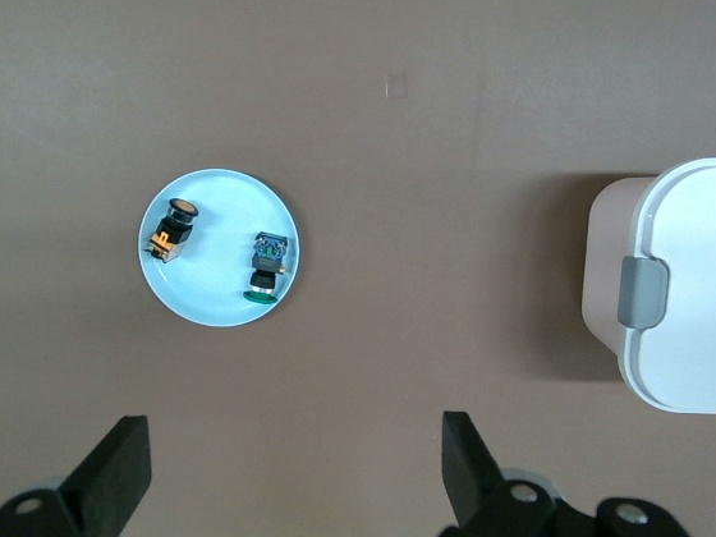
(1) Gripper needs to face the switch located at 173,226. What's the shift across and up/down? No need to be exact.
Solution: Left by 6 inches, up by 2 inches
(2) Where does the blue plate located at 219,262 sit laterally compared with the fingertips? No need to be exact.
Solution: Left by 5 inches
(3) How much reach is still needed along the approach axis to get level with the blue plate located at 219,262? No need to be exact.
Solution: Approx. 17 inches
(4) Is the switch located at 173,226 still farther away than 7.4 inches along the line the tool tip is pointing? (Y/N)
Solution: Y
